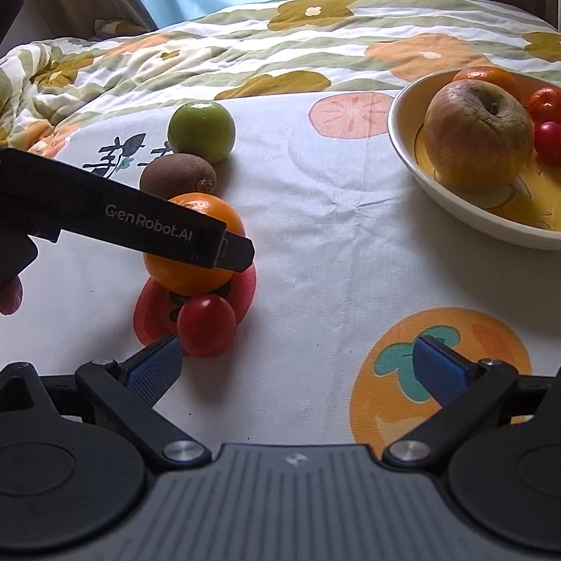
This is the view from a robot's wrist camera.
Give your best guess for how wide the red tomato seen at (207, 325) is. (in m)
0.032m
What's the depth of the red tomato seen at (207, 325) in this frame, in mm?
188mm
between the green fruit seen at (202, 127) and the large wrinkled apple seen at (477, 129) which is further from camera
the green fruit
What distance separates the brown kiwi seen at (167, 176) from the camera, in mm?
256mm
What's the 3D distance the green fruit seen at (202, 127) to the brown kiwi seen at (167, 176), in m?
0.051m
